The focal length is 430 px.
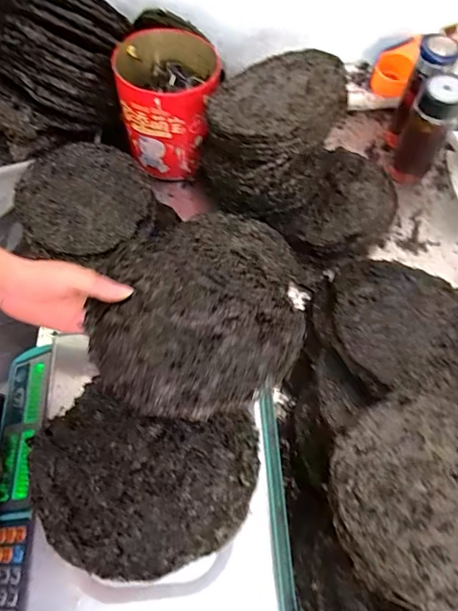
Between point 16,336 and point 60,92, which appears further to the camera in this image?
point 16,336

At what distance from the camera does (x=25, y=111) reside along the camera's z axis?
2.190 ft

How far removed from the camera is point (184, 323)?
0.39 meters

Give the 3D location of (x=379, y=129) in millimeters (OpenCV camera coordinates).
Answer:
(308, -361, 895)

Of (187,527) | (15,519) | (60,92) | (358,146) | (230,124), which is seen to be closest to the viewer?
(187,527)

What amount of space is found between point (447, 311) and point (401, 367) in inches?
5.45

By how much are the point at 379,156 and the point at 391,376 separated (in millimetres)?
550

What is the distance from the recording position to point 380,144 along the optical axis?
880mm

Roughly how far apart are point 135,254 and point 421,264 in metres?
0.54

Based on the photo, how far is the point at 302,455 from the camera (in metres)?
0.56

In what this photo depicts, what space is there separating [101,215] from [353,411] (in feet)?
1.50

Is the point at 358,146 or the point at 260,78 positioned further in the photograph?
the point at 358,146

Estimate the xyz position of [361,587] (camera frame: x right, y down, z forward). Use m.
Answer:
(0.122, 0.260, 0.397)

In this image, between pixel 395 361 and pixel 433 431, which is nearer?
pixel 433 431

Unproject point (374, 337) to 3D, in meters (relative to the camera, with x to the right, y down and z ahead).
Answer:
(0.178, 0.039, 0.533)

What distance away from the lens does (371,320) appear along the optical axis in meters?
0.55

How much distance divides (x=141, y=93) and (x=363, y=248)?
16.97 inches

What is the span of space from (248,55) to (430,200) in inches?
19.18

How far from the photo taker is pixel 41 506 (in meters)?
0.41

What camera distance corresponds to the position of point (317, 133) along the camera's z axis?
595mm

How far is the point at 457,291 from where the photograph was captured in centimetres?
69.2

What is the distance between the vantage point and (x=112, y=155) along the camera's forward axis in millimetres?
700

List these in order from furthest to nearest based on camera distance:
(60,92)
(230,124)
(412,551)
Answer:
(60,92) > (230,124) > (412,551)
